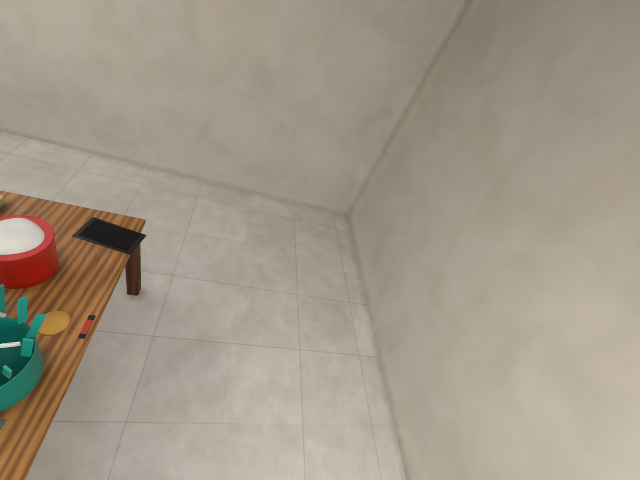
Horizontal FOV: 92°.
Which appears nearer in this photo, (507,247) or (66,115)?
(507,247)

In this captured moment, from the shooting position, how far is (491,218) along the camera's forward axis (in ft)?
6.34

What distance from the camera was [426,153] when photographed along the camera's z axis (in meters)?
2.73

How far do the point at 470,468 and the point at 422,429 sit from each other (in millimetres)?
418

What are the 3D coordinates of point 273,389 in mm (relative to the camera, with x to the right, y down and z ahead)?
(-340, 1092, 2262)

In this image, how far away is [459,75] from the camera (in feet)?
8.25

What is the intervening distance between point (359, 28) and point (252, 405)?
311.2cm

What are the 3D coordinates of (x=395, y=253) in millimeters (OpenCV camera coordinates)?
(701, 125, 2873)

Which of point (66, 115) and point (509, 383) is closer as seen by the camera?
point (509, 383)

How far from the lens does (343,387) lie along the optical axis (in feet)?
8.10

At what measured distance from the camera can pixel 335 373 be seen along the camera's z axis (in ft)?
8.29

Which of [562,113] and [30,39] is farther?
[30,39]

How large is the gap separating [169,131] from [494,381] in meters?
3.44

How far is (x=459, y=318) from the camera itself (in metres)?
2.01

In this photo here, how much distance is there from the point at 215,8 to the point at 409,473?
378.6 centimetres

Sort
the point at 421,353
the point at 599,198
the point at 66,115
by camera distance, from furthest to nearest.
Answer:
the point at 66,115 → the point at 421,353 → the point at 599,198

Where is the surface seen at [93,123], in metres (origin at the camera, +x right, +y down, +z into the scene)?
(-2.216, -1.140, 3.028)

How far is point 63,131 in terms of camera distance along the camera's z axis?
3.06m

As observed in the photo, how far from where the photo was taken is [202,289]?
2.62 m

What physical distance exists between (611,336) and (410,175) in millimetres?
1950

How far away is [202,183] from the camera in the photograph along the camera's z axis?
3.56 metres

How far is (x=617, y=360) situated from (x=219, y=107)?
332.1 centimetres

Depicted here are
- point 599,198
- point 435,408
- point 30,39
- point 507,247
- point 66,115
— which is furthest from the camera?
point 66,115
